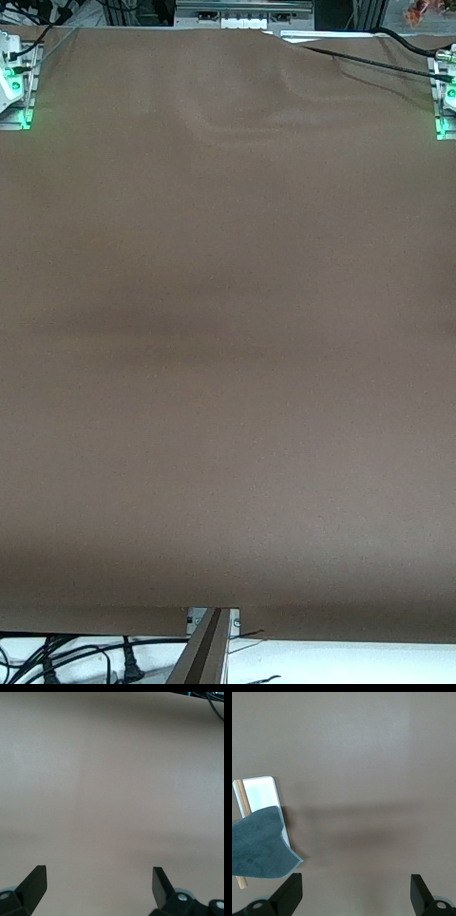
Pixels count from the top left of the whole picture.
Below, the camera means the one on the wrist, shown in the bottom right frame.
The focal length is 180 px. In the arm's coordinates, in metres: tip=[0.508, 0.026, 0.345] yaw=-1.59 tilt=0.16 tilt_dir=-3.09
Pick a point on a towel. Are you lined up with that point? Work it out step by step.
Towel: pixel (254, 846)
Going straight down, the gripper lands at: (363, 798)
Offset right in the picture ≈ -0.244 m
Offset up in the picture ≈ -0.078 m
Picture right, in the arm's axes = (cos(yaw), sin(yaw)) = (cos(-1.59), sin(-1.59)) = (-0.019, -1.000)
Picture up, in the arm's axes = (-sin(yaw), cos(yaw)) = (1.000, -0.019)
Move = offset right × picture right + offset up × picture up = -0.244 × (-0.019, -1.000) + (-0.078) × (1.000, -0.019) = (-0.073, 0.245) m
Target = tip + move = (0.508, 0.026) + (-0.073, 0.245) = (0.435, 0.271) m
Length of the move = √((-0.073)² + 0.245²) = 0.256 m
Lined up (within 0.02 m)? 0.256 ≥ 0.02, so no
